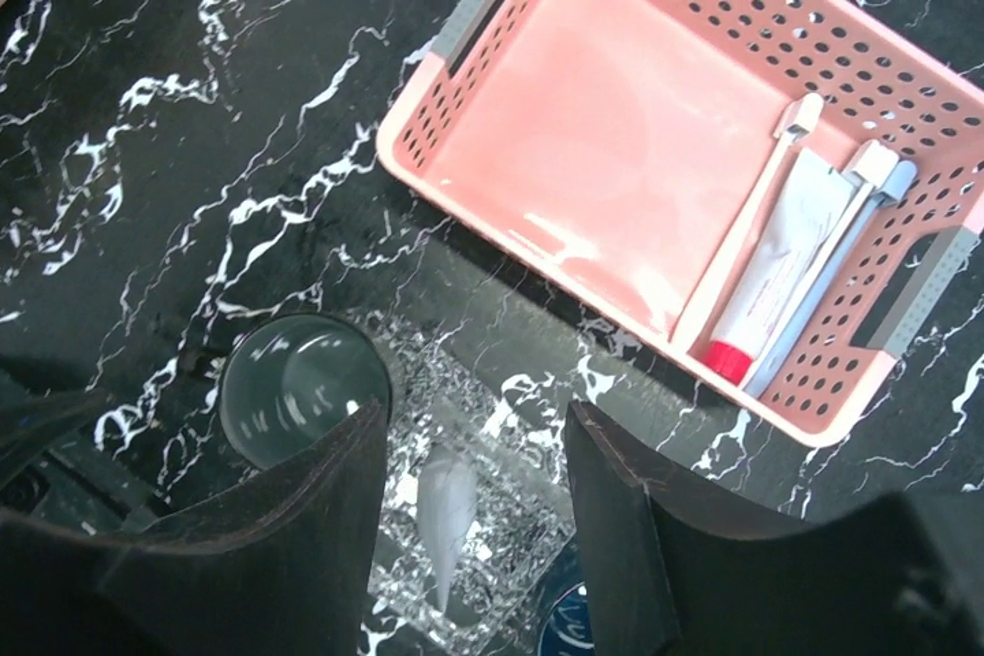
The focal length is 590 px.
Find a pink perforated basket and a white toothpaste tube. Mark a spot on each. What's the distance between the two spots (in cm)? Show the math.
Pink perforated basket: at (578, 126), depth ≈ 39.2 cm
White toothpaste tube: at (815, 192), depth ≈ 38.0 cm
Offset across the image ≈ 15.8 cm
Depth offset = 39.2 − 38.0 = 1.2 cm
Straight-line distance = √(offset across the image² + depth offset²) = √(15.8² + 1.2²) = 15.8 cm
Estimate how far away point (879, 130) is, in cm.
37.0
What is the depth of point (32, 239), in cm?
39.4
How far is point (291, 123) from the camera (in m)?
0.394
